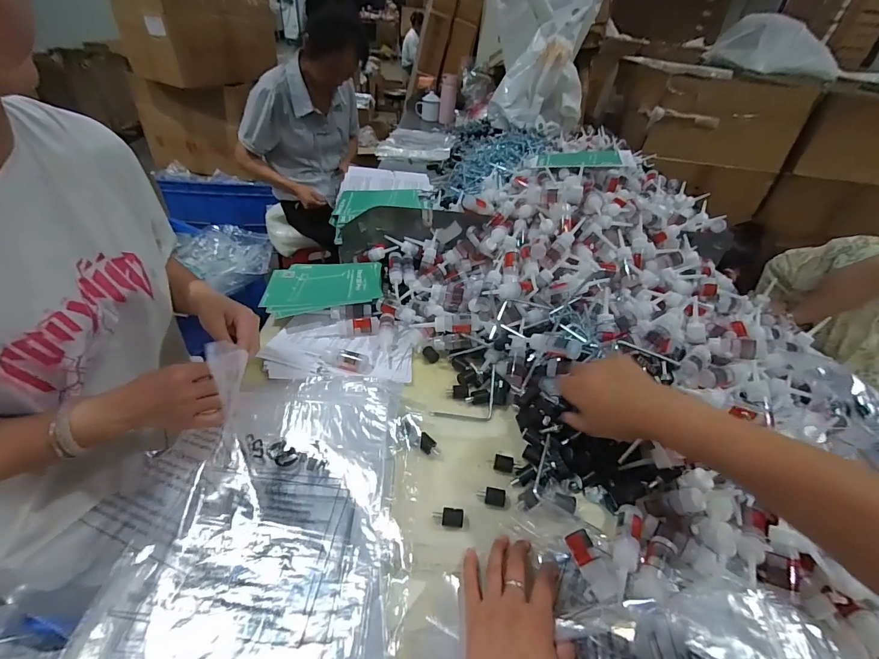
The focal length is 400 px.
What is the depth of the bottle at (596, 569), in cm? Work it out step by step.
Endpoints: (575, 530), (612, 599)
Real span ~ 8.1 cm
Apparent span = sqrt((612 - 575)**2 + (599 - 530)**2) = 78 px
Distance = focal length * real span / apparent span = 400 * 8.1 / 78 = 41.5 cm
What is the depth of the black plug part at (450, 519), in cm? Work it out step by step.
Endpoints: (432, 516), (464, 519)
Real span ~ 3.6 cm
Apparent span = sqrt((464 - 432)**2 + (519 - 516)**2) = 32 px
Distance = focal length * real span / apparent span = 400 * 3.6 / 32 = 45.0 cm
